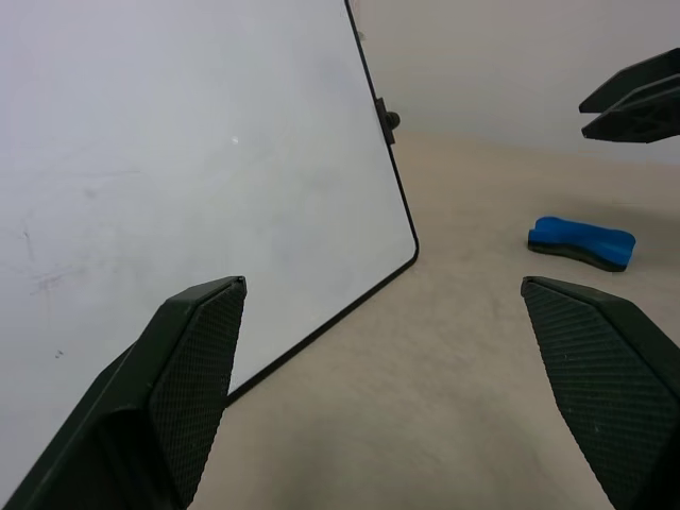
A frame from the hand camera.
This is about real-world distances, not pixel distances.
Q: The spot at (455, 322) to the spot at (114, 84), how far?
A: 20.4 centimetres
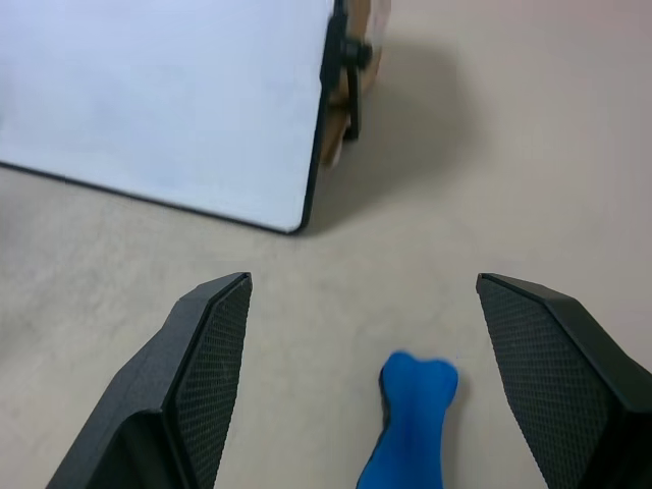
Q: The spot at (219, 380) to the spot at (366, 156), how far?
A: 22.7 centimetres
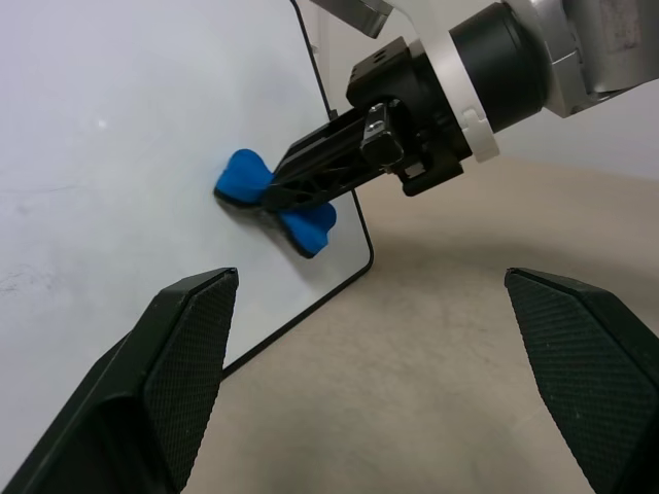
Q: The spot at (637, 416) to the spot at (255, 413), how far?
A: 14.4 centimetres
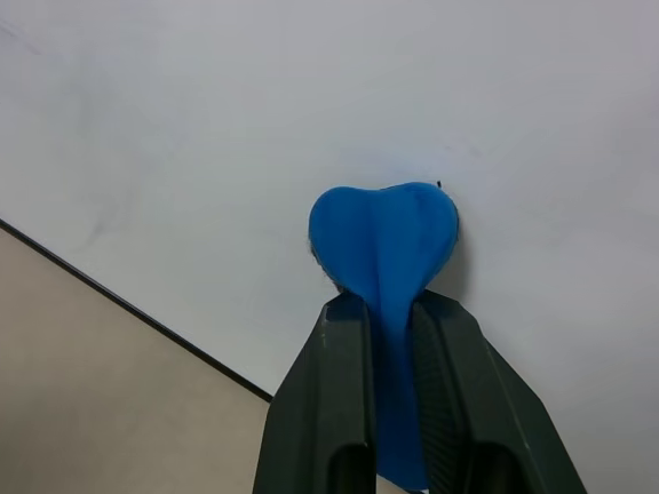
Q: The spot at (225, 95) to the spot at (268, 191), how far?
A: 2.7 centimetres
